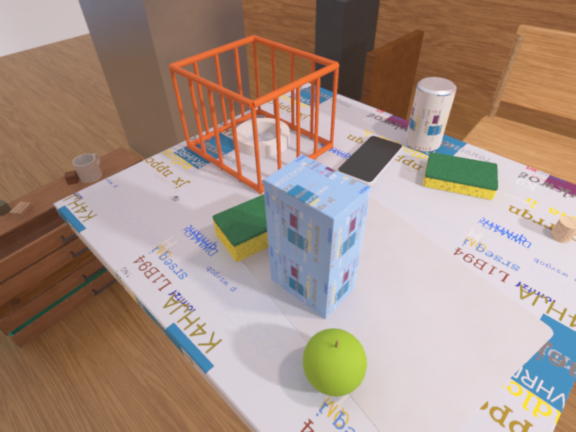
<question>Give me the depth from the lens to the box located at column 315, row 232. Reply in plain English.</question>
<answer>The depth is 393 millimetres.</answer>
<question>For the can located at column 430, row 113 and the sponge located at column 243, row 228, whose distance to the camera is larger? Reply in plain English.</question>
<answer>The can sits farther back.</answer>
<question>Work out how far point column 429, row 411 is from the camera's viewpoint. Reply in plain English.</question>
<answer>It's roughly 395 millimetres from the lens.</answer>
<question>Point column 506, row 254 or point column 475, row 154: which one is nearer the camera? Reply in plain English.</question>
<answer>That would be point column 506, row 254.</answer>
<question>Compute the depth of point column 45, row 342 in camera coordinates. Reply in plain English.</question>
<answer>1489 millimetres or so.</answer>
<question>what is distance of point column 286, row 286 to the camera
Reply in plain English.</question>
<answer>503 millimetres or so.</answer>
